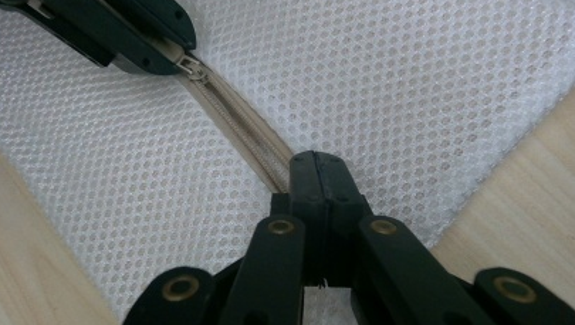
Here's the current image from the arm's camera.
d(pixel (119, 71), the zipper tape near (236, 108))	54mm
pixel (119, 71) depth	129mm
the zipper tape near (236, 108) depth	120mm
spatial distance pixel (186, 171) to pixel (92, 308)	63mm
